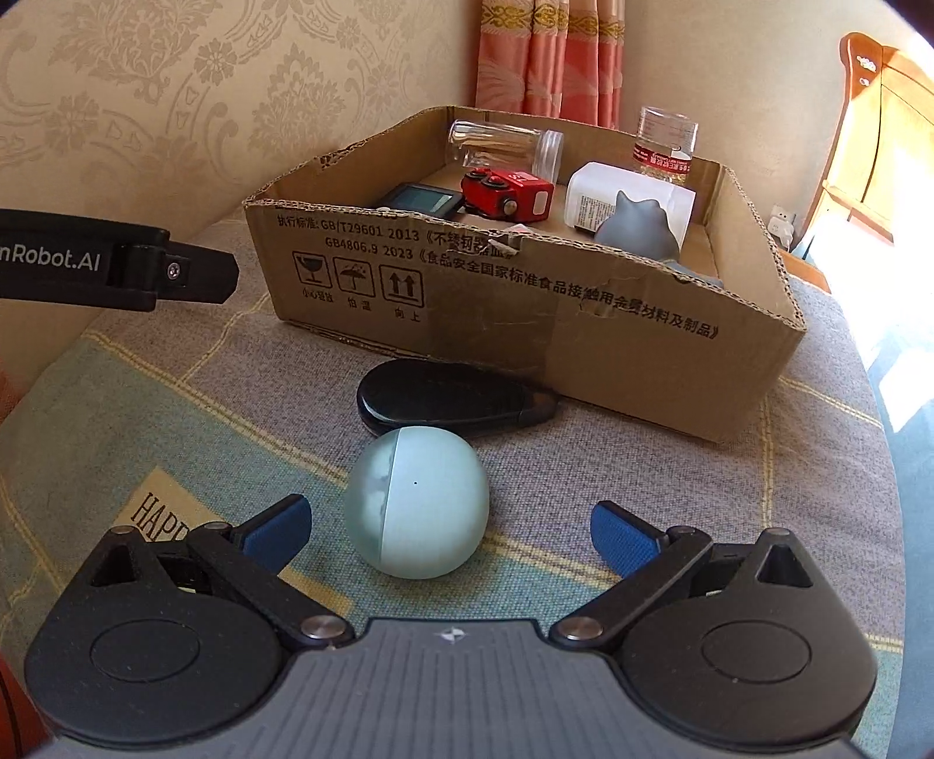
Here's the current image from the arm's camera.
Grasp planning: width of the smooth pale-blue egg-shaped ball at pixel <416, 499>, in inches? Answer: 2.0
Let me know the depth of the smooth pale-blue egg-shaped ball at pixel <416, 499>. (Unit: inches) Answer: 5.6
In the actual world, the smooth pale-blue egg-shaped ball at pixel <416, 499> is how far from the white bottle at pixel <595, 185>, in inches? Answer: 9.0
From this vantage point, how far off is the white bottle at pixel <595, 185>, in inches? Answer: 9.8
